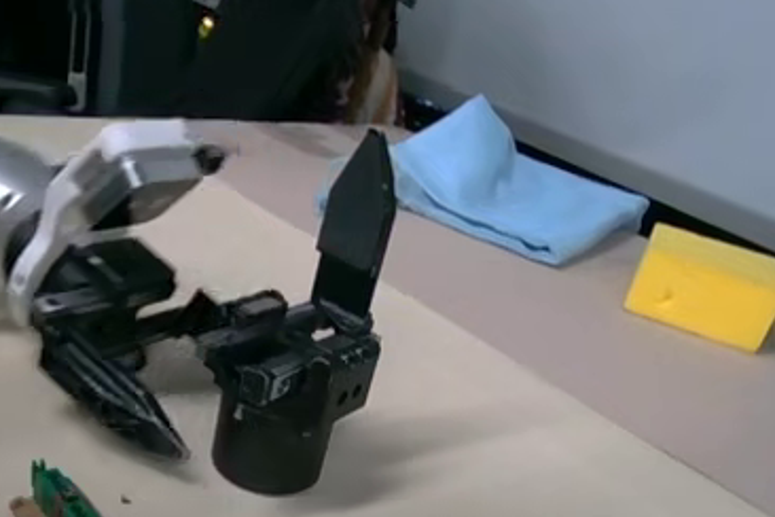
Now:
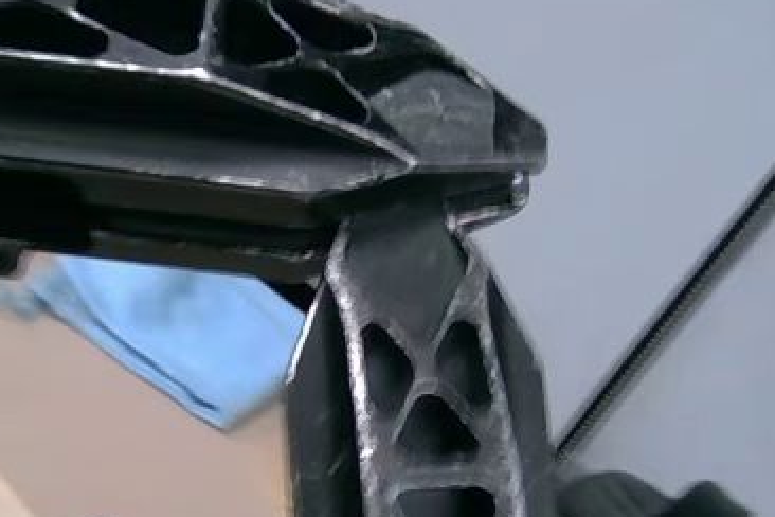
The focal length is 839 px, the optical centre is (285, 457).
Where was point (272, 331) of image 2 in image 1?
[587, 199]
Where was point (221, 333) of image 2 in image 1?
[542, 204]
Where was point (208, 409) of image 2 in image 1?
[542, 252]
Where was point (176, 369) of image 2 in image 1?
[510, 228]
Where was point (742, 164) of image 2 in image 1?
out of view
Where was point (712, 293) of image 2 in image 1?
out of view
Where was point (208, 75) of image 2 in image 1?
out of view
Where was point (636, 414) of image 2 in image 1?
out of view
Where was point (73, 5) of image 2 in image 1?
out of view
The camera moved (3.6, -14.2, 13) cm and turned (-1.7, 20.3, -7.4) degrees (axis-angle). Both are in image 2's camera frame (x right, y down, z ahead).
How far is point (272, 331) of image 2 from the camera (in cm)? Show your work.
Match in image 1: (587, 199)
Lens distortion: small
Corrected for the turn = (587, 199) rotated by (1.7, -20.3, 7.4) degrees = (310, 210)
Disparity in y = 210 − 331 = -121 px
Pixels from centre = 210 − 457 = -247 px
Depth = (focal length × move down − pixels from centre × move ahead) / disparity = (839 × (-14.2) − (-247) × 13) / (-121) = (-11913.8 − (-3211)) / (-121) = -8702.8 / (-121) = 71.9 cm
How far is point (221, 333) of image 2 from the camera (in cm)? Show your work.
Match in image 1: (542, 204)
Lens distortion: small
Corrected for the turn = (542, 204) rotated by (1.7, -20.3, 7.4) degrees = (269, 205)
Disparity in y = 205 − 333 = -128 px
Pixels from centre = 205 − 457 = -252 px
Depth = (focal length × move down − pixels from centre × move ahead) / disparity = (839 × (-14.2) − (-252) × 13) / (-128) = (-11913.8 − (-3276)) / (-128) = -8637.8 / (-128) = 67.5 cm
